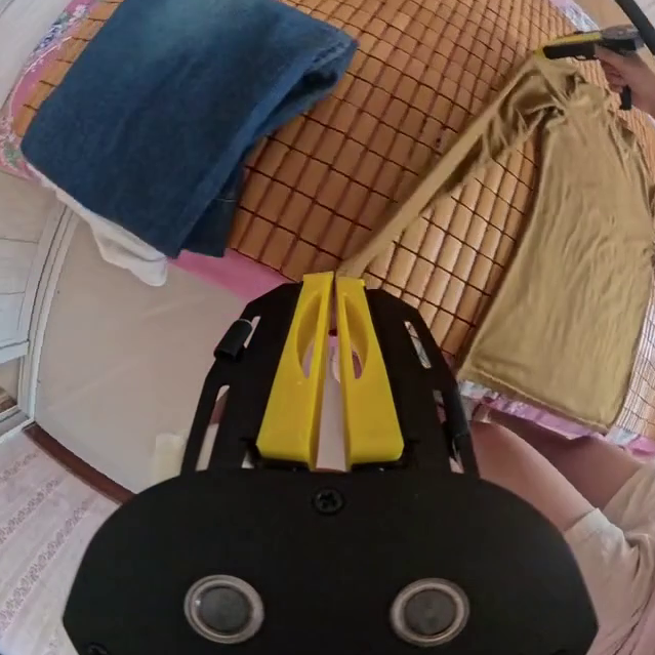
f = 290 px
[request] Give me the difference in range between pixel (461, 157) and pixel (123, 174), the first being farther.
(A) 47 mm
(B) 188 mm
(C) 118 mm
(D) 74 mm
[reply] D
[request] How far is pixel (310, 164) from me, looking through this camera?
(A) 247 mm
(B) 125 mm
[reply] A
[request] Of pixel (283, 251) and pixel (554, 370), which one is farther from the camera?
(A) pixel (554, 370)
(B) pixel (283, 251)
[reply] A
